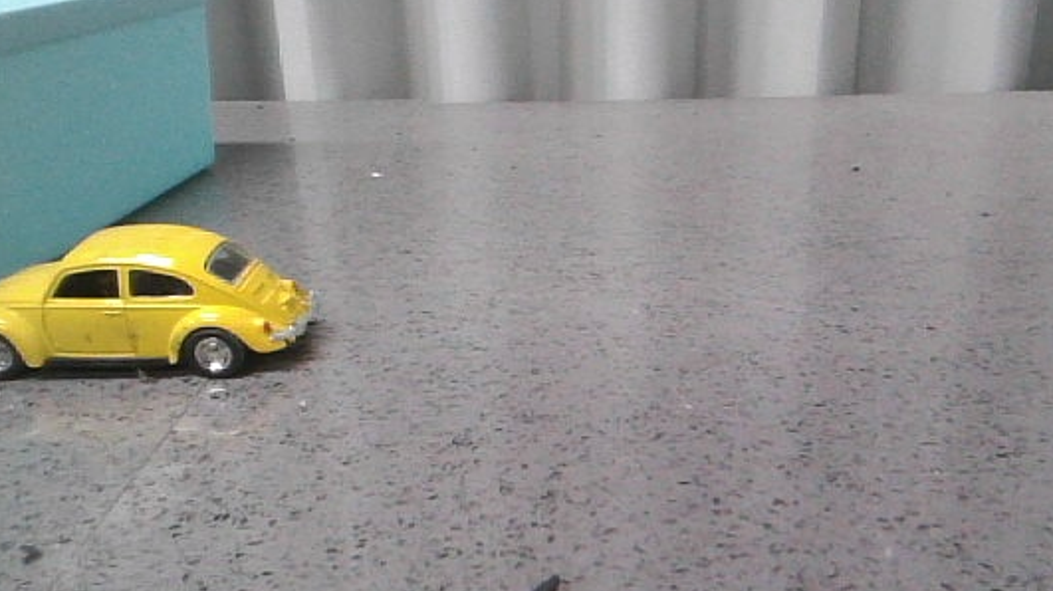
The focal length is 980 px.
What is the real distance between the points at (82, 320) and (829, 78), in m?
0.572
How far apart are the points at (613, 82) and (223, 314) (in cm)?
47.8
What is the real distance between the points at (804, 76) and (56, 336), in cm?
55.6
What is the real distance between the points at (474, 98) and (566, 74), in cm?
10.8
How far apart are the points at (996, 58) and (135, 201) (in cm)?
58.8
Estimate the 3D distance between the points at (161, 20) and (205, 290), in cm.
24.0
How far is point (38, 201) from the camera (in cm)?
38.7
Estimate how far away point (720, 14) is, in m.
0.774
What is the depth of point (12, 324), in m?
0.300
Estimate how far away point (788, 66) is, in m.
0.712
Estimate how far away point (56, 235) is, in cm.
40.0
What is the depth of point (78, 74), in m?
0.410
